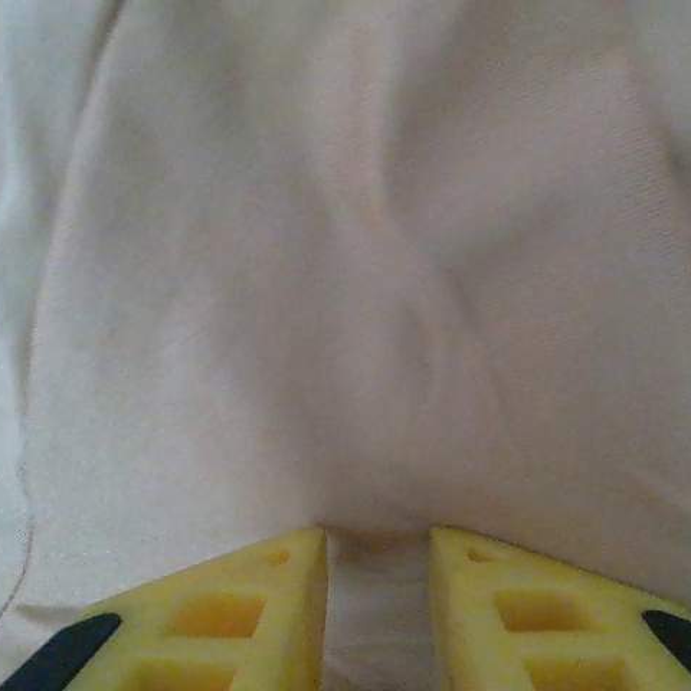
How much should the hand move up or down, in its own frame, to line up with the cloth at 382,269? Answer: Move the gripper 44 mm up.
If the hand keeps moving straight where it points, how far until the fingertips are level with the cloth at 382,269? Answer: The cloth at 382,269: 16 mm.
